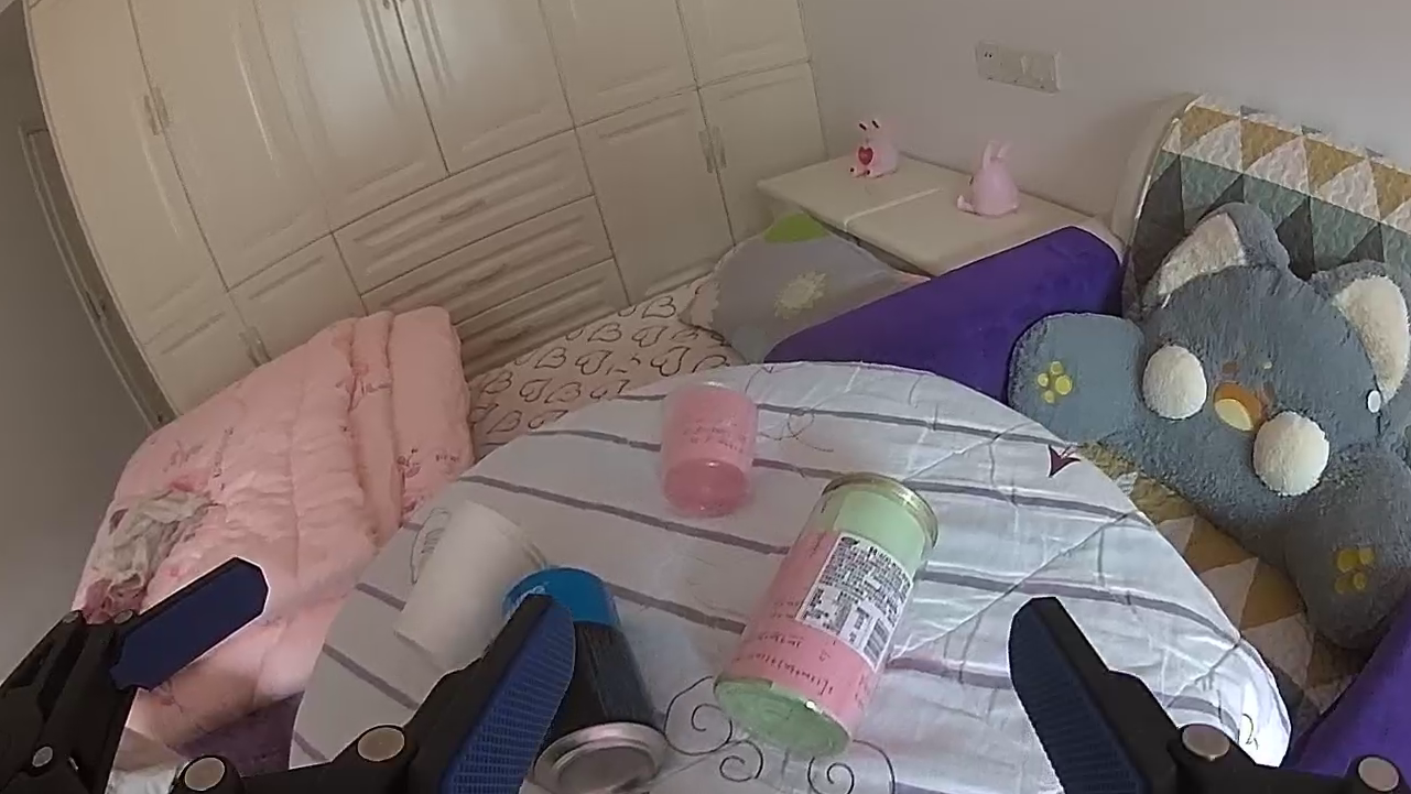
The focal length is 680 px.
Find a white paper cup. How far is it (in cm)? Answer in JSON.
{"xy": [455, 617], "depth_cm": 35.1}
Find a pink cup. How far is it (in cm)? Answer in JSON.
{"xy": [712, 423], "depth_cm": 43.7}
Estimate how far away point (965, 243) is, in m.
1.277
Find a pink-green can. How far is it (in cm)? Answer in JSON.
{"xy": [798, 686], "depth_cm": 26.6}
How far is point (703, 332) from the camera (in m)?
1.553
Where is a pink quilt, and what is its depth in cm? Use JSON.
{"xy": [307, 457], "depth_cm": 95.3}
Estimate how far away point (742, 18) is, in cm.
184.7
